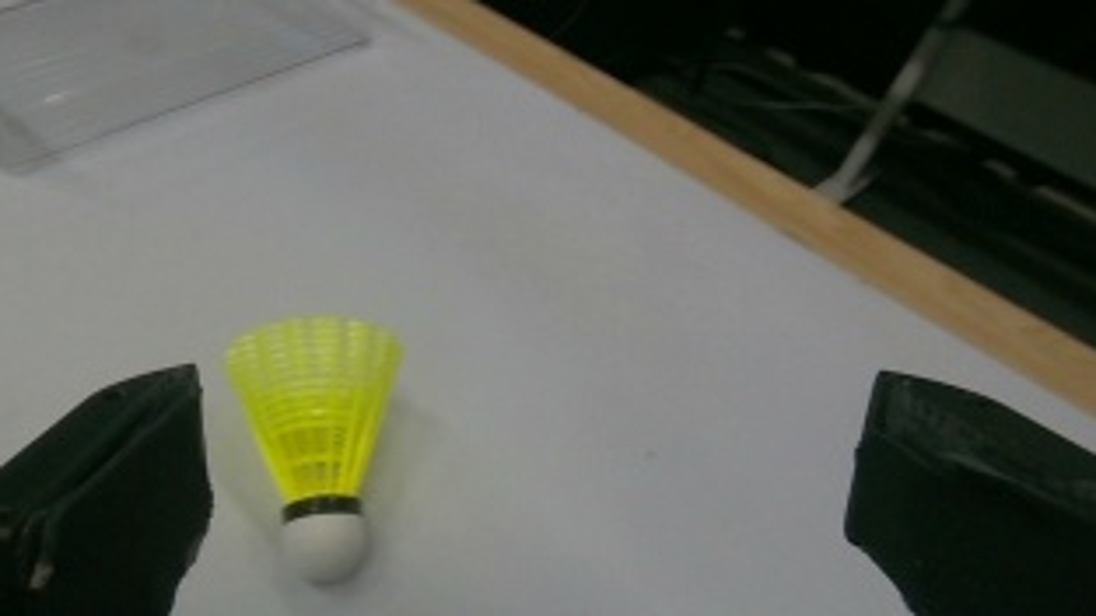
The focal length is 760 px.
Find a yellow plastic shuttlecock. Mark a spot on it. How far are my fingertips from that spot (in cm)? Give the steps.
Where the fingertips would meet: pixel (510, 421), depth ~ 11.2 cm
Yellow plastic shuttlecock: pixel (309, 365), depth ~ 25.0 cm
Ahead = object depth - fingertip depth = 25.0 - 11.2 = 13.8 cm
Right of the fingertips ~ -5.5 cm
Down from the fingertips ~ -0.8 cm
Straight-line distance = sqrt(ahead**2 + right**2 + down**2) = sqrt(13.8**2 + (-5.5)**2 + (-0.8)**2) = 14.9 cm
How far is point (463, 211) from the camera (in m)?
0.398
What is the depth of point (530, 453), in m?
0.302
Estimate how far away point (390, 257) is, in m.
0.366
